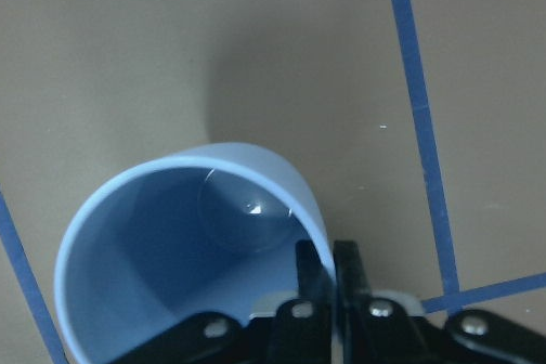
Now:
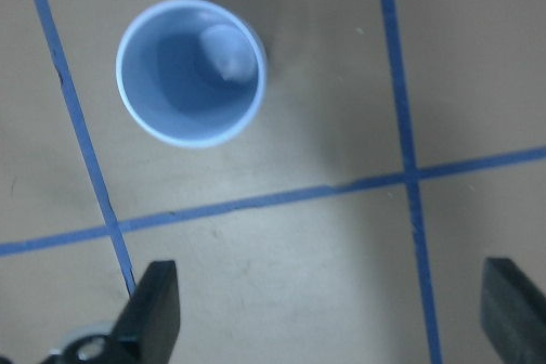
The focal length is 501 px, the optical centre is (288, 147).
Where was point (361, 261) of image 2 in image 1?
out of view
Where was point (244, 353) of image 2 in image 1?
out of view
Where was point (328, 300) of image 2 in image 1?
out of view
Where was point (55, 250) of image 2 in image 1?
out of view
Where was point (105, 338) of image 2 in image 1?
on the gripper
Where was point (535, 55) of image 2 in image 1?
out of view
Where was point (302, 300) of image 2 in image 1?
out of view
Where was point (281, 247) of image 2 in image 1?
out of view
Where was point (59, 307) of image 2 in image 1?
out of view
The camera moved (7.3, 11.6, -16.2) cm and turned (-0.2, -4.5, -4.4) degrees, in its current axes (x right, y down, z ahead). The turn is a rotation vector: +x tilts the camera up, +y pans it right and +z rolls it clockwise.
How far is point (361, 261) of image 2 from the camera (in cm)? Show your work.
Same point in image 1: out of view, so can't triangulate
Depth ≈ 44.1 cm
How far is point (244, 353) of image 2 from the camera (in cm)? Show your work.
Same point in image 1: out of view, so can't triangulate
Depth ≈ 46.6 cm
